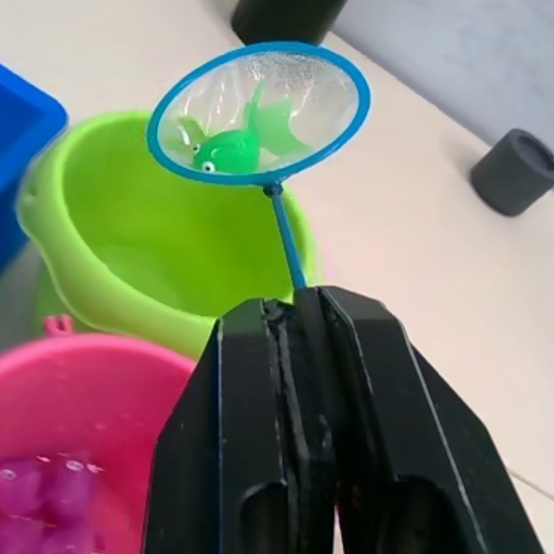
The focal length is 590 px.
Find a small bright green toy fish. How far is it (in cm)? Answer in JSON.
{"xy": [233, 150], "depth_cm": 20.3}
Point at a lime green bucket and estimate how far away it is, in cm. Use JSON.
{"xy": [150, 251], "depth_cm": 29.7}
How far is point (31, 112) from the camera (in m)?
0.259
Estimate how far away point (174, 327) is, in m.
0.206
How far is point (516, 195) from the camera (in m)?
0.561
